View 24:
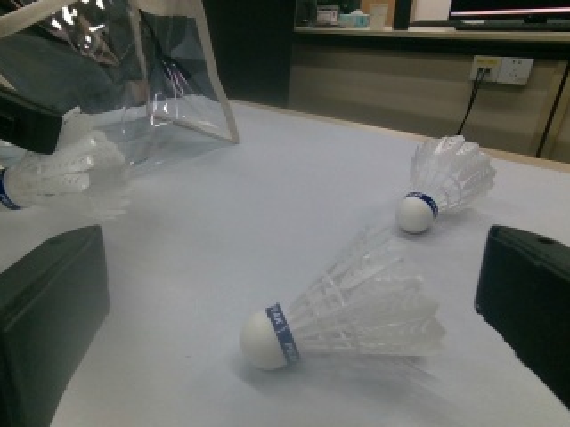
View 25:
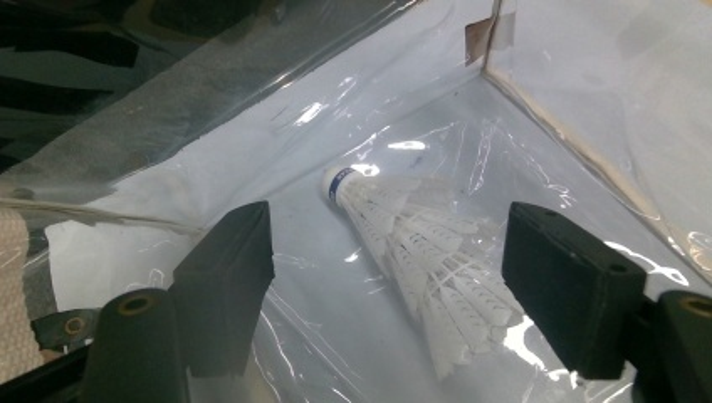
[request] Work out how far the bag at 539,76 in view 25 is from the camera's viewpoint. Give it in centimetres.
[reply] Close to 25.9 cm.
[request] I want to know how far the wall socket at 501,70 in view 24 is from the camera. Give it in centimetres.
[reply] I'd estimate 131.7 cm.
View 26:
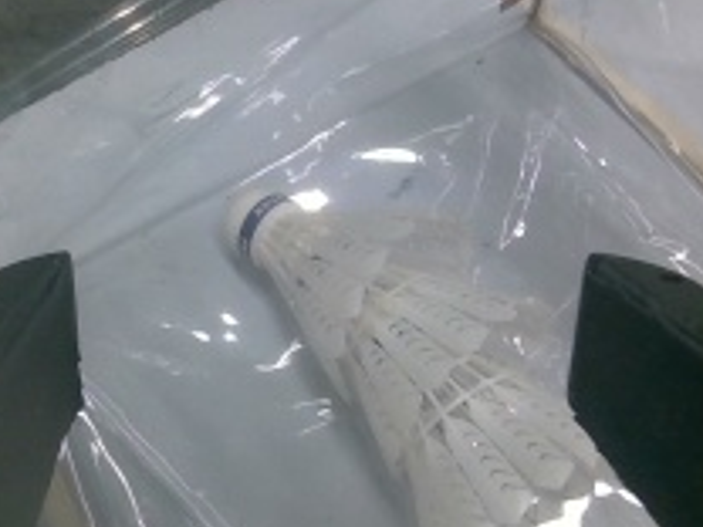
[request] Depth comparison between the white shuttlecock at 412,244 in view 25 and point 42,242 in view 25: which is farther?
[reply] The white shuttlecock at 412,244 in view 25 is the more distant one.
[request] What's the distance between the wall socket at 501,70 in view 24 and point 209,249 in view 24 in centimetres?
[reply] Roughly 139.2 cm.
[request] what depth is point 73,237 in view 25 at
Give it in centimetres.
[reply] That's 12.7 cm.
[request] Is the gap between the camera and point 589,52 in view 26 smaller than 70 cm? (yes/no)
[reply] Yes
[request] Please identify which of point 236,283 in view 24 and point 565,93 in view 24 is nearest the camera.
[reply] Point 236,283 in view 24, by the look of it.
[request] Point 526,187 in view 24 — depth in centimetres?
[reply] Approximately 36.3 cm.
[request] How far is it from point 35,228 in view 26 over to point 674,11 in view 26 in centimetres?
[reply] The distance is about 25.8 cm.
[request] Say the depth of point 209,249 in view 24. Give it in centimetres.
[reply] It's roughly 26.1 cm from the lens.
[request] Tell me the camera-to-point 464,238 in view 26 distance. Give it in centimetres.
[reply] Its depth is about 26.1 cm.
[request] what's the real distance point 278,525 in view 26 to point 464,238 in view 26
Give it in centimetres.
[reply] Approximately 11.3 cm.
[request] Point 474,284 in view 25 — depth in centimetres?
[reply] Around 19.3 cm.
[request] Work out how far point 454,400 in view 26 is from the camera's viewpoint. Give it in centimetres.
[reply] 20.9 cm from the camera.
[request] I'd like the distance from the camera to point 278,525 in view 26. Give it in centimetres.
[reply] 22.4 cm or so.
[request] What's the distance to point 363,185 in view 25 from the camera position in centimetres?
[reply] It's 21.7 cm away.
